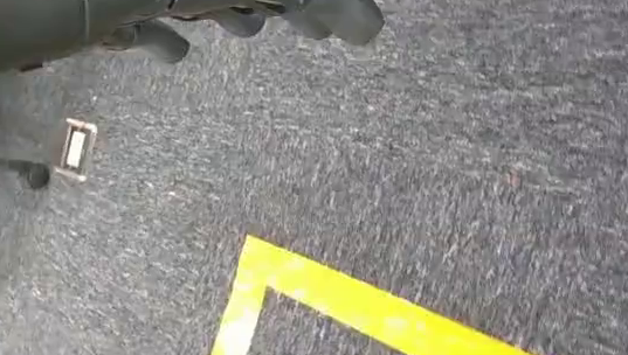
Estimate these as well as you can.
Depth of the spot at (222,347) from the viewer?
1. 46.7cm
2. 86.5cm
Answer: 1. 46.7cm
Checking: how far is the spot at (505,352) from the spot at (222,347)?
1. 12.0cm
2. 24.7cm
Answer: 2. 24.7cm
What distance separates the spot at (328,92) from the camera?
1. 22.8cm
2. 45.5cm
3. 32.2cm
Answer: 2. 45.5cm
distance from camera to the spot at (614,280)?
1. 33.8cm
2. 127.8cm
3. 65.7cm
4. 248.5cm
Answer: 1. 33.8cm
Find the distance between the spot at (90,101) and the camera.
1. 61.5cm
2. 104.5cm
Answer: 1. 61.5cm
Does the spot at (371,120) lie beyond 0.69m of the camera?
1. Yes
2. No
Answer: 2. No
